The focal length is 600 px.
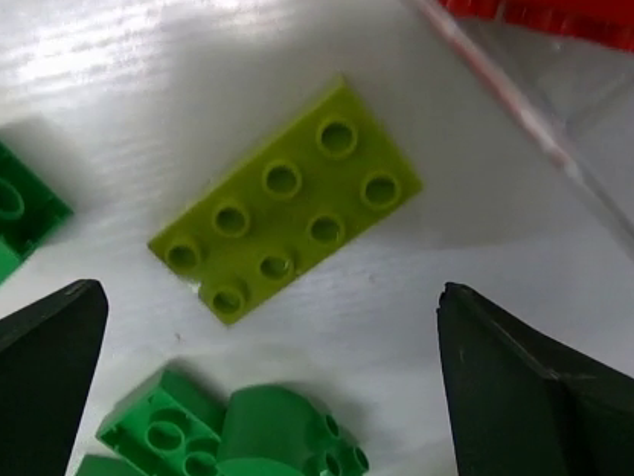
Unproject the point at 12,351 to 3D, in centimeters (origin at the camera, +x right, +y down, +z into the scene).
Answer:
(-5.3, 2.0, 10.0)

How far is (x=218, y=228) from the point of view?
142mm

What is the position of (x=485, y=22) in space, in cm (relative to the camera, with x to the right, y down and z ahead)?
(4.0, -5.1, 14.3)

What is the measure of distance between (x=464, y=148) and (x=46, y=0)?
11.1 centimetres

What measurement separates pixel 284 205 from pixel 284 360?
6.3cm

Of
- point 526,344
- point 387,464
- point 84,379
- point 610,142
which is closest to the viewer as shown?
point 526,344

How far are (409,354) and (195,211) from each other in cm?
8.1

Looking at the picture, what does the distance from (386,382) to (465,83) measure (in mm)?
92

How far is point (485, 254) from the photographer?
6.62 inches

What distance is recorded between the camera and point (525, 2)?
0.362 ft

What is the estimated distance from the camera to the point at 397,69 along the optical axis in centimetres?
14.8

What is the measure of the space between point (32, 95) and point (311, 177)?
0.08m

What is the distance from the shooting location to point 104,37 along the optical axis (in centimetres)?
14.6

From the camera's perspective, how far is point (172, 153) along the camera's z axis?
158 millimetres

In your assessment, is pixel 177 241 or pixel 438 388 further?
pixel 438 388

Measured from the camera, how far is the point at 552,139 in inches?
6.08

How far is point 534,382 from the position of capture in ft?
0.29

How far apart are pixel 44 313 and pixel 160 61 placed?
69mm

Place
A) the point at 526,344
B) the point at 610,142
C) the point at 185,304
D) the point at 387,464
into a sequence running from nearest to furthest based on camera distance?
1. the point at 526,344
2. the point at 610,142
3. the point at 185,304
4. the point at 387,464

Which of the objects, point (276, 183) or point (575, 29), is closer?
point (575, 29)

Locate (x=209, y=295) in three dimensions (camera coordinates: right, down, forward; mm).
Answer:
(-27, 14, 150)

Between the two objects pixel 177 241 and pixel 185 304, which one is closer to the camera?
pixel 177 241

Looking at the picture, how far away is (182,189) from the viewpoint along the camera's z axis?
162 millimetres
